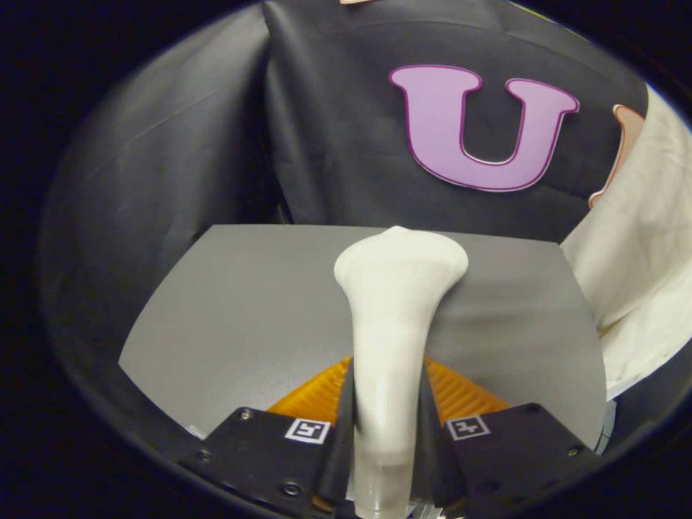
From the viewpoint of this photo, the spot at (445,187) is 44.5 cm away.
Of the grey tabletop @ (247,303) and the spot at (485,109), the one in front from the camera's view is the grey tabletop @ (247,303).
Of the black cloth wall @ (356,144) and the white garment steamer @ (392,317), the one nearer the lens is the white garment steamer.
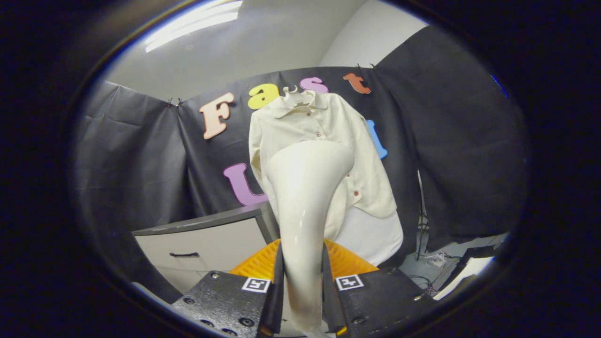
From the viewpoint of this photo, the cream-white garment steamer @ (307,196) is 11.8 cm away.
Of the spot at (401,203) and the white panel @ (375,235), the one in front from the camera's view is the white panel @ (375,235).
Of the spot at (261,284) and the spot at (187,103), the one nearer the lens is the spot at (261,284).
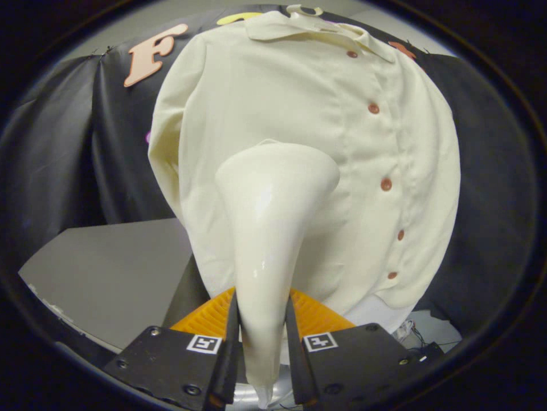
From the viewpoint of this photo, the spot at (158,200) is 56.9 cm away.
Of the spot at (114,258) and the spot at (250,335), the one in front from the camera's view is the spot at (250,335).
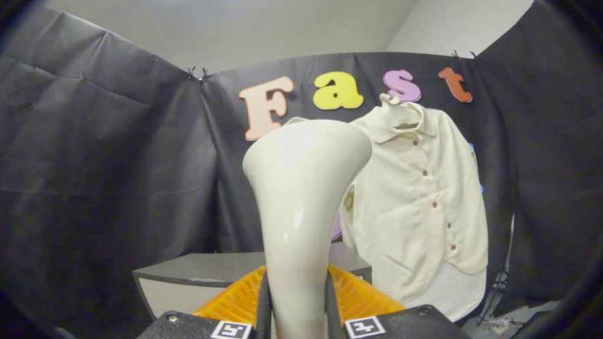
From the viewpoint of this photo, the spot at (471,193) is 51.1 cm away.
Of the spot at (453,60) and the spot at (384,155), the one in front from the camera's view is the spot at (384,155).
